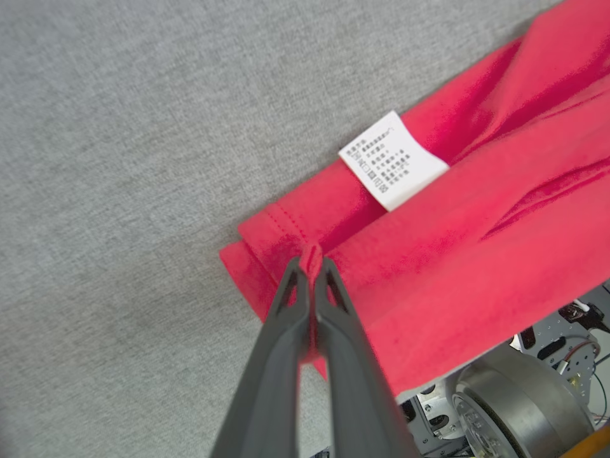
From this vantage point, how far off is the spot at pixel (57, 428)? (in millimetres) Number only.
132
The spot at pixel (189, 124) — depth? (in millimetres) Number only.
121
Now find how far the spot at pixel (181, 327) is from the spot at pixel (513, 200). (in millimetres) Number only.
162
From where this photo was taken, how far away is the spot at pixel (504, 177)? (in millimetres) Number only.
135
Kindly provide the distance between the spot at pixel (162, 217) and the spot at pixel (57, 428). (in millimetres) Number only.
106
